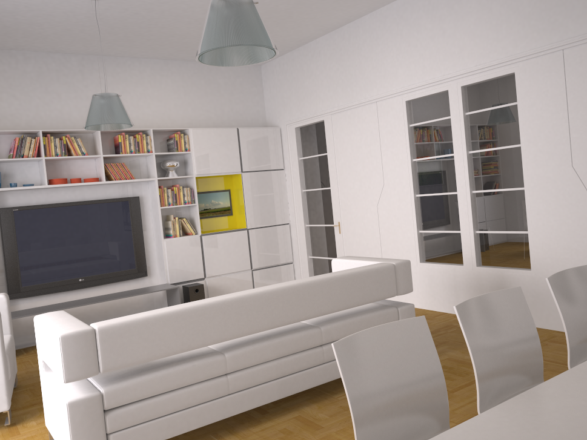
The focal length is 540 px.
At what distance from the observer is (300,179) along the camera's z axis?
7872mm

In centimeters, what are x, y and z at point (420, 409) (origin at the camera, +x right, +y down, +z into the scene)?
(48, 72, 205)

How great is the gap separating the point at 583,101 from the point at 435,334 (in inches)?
95.1

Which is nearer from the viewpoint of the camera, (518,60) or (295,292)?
(295,292)

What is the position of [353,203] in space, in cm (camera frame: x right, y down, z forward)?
(78, -21, 695)

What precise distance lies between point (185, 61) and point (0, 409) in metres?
5.34

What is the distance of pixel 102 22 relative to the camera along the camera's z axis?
5.77 metres

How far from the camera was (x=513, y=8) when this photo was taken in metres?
4.85

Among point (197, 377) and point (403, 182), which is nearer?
point (197, 377)

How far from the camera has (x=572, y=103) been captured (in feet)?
14.8

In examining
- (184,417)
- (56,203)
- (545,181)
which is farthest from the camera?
(56,203)

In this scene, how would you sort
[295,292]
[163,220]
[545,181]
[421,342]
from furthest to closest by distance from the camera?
[163,220] > [545,181] > [295,292] > [421,342]

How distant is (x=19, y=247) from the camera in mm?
6296

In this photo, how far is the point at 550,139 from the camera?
4.71 meters

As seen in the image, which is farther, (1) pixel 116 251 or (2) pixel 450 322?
(1) pixel 116 251

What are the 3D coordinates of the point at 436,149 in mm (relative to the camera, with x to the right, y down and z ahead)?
(1548, -768, 5807)

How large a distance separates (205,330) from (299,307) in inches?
27.3

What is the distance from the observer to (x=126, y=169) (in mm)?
6855

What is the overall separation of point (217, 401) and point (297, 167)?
4.98m

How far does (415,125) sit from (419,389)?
4391 millimetres

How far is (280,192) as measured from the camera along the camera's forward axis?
26.6ft

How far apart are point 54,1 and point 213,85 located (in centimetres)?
306

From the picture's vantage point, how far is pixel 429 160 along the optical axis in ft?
19.4
